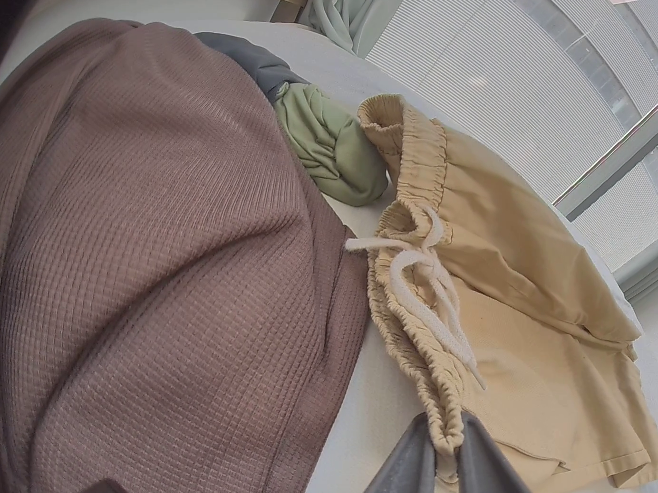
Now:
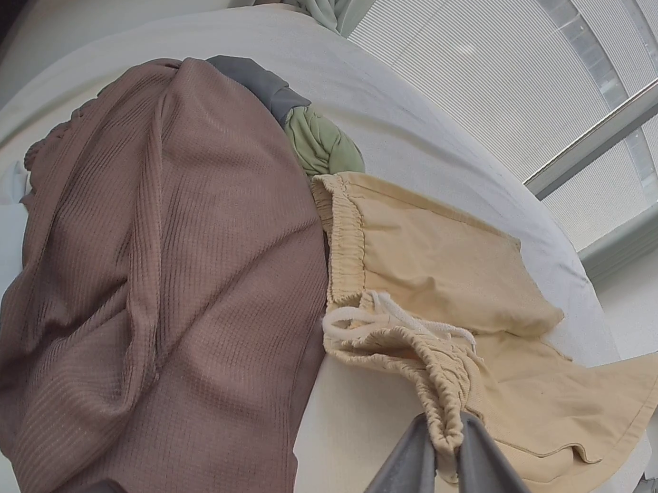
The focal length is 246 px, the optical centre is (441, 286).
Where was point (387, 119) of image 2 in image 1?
hidden
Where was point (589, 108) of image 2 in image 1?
[606, 127]
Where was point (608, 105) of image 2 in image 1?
[621, 125]
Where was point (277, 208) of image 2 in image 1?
[227, 191]
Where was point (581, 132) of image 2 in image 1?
[600, 153]
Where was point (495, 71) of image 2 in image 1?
[510, 95]
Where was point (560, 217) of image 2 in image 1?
[586, 240]
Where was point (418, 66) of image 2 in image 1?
[432, 94]
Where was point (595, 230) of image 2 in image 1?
[621, 255]
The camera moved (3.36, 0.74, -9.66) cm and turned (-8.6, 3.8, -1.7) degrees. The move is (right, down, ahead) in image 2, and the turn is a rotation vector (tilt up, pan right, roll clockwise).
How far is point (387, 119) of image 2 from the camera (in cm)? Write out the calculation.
Match in image 1: hidden, so can't triangulate
Depth by eye ≈ 44.7 cm
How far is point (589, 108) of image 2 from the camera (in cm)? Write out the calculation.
Match in image 1: (606, 127)
Lens distortion: too large to triangulate
Depth by eye ≈ 104.8 cm
